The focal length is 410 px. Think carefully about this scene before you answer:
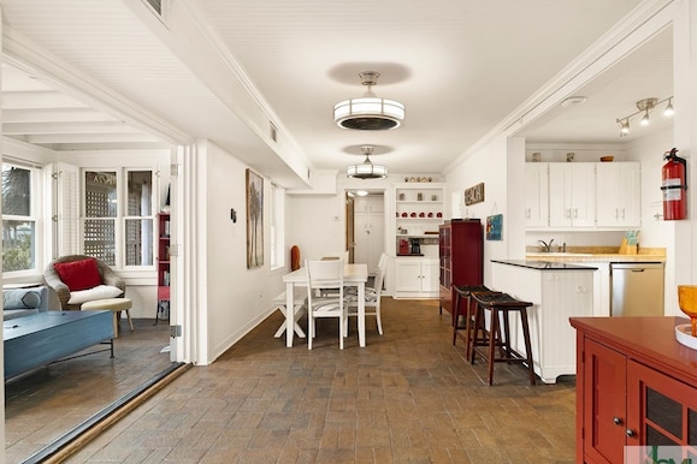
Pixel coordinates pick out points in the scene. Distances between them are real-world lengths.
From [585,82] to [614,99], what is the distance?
51.5 inches

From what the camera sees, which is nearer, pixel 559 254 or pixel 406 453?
pixel 406 453

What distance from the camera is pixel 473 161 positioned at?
639 centimetres

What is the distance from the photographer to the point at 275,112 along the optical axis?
4.55 m

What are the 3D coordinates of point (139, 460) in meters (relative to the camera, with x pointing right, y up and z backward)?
(-1.14, -1.25, -2.23)

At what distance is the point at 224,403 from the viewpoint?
9.84ft

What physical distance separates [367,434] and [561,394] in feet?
5.38

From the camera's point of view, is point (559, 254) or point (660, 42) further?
point (559, 254)

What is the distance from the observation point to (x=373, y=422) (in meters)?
2.63

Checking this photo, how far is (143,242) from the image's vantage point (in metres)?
6.09

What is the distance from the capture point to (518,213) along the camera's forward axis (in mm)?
4801

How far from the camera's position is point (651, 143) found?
5.41 metres

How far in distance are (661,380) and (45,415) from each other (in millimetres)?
3567

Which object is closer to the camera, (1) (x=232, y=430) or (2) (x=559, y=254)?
(1) (x=232, y=430)

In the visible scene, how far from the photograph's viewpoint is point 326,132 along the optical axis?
538 cm

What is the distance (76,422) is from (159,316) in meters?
3.37

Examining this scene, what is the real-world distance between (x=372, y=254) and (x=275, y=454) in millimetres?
8490

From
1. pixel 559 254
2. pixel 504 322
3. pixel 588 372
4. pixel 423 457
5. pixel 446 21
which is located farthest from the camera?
pixel 559 254

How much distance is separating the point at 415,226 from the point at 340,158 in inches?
100

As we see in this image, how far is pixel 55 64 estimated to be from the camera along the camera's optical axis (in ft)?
7.48

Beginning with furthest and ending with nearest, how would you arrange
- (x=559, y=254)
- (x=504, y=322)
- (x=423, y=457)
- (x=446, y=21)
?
(x=559, y=254) > (x=504, y=322) > (x=446, y=21) > (x=423, y=457)

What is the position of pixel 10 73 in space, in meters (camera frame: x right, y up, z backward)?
(-2.69, 1.26, -3.36)

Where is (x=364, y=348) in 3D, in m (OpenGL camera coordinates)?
(0.18, -1.29, -4.47)
